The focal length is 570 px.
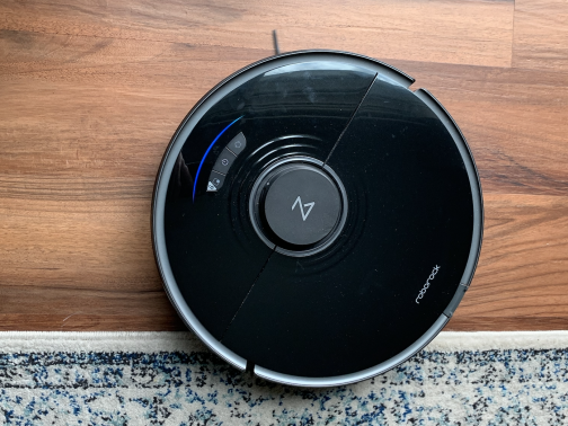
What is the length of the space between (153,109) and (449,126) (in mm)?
370

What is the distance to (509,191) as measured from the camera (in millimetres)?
772

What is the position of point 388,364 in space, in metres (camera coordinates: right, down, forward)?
(0.13, 0.18, 0.69)

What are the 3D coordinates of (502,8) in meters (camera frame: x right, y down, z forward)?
(0.30, -0.28, 0.77)

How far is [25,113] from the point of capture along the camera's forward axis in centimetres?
70

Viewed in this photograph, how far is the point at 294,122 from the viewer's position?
66 cm

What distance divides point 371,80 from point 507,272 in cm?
33

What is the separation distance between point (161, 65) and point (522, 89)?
489mm

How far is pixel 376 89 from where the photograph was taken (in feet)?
2.22

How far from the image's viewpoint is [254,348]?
67cm

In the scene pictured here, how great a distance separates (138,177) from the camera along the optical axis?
0.71m

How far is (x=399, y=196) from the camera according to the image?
68 cm

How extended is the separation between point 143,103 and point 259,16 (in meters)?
0.19

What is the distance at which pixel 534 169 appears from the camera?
78 cm

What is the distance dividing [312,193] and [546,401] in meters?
0.45

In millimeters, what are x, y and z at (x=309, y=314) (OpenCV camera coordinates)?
(30, 121, 672)

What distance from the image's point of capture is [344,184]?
0.67 metres

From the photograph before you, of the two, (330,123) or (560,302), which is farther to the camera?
(560,302)

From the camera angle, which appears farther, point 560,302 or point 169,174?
point 560,302

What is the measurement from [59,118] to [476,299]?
0.59 m
